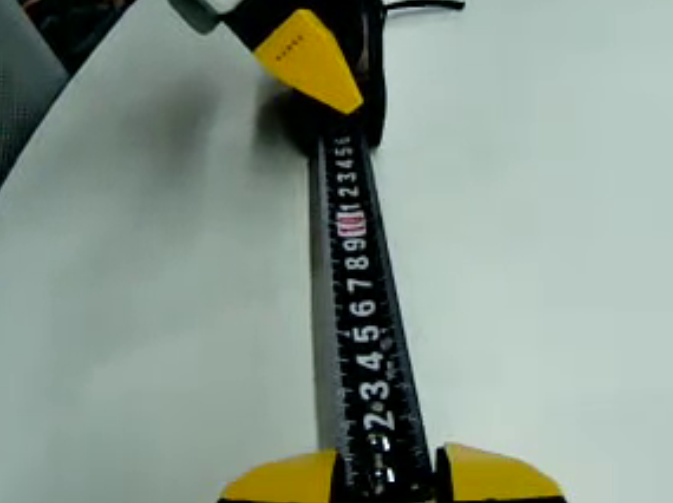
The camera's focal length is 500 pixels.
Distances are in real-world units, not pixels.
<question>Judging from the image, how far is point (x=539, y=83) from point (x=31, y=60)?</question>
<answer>37.4 centimeters.</answer>
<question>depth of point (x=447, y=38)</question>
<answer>33.5 centimeters.</answer>
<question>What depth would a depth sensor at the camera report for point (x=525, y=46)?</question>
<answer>32.4 centimeters.</answer>
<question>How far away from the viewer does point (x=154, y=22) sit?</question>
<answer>41.2 centimeters.</answer>
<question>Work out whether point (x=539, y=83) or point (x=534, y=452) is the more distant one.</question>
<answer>Point (x=539, y=83).</answer>
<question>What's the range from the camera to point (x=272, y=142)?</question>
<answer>25.6 centimeters.</answer>
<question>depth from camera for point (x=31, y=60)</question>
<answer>31.9 centimeters.</answer>
